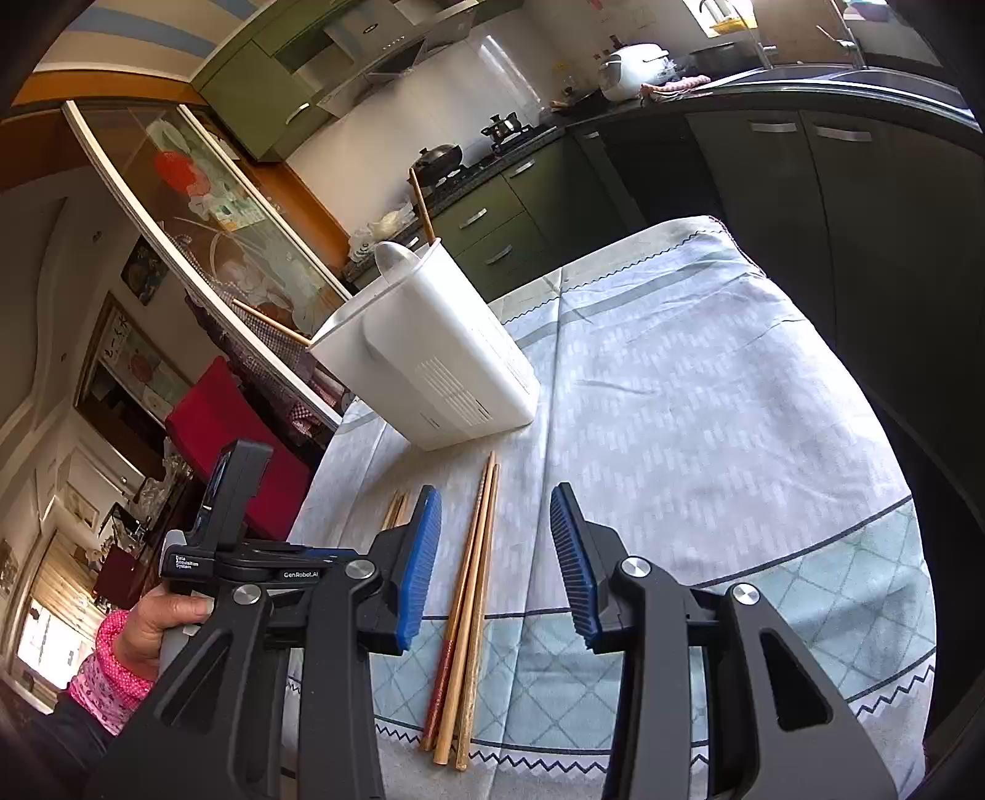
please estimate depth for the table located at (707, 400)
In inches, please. It's about 8.7 in away.
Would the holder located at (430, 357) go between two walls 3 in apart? no
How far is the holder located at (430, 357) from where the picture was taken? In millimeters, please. Close to 274 mm.
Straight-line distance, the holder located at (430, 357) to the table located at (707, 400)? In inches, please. roughly 7.7 in
